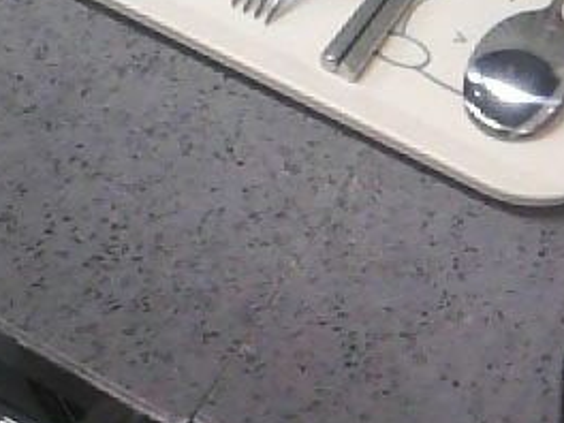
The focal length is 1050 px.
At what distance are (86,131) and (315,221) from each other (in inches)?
3.24

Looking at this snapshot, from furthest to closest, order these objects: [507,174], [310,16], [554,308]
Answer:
1. [310,16]
2. [507,174]
3. [554,308]

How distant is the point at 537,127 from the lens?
13.51 inches

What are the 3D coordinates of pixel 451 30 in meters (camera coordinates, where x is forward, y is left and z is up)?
(0.370, -0.060, 0.064)

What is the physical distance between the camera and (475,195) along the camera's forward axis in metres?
0.338

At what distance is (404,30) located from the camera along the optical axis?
0.370m

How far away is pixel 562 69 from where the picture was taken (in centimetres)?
34.7

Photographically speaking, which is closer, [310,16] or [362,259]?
[362,259]

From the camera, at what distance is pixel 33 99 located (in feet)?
1.172

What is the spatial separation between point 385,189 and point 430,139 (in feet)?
0.077

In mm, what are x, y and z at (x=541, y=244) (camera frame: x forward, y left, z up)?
(328, -82, -10)

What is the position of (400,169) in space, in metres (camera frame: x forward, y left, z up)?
(0.343, -0.039, 0.014)

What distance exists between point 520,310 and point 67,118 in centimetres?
16.0

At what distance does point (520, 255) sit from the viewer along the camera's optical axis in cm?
32.6

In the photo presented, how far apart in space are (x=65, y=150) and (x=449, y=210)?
0.414ft

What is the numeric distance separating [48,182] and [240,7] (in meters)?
0.093

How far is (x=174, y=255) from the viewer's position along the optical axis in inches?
12.89

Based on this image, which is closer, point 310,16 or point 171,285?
point 171,285

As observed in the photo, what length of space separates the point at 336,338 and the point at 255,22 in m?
0.122

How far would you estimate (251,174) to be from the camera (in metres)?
0.342

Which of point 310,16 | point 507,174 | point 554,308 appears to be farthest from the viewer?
point 310,16

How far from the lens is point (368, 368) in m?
0.308
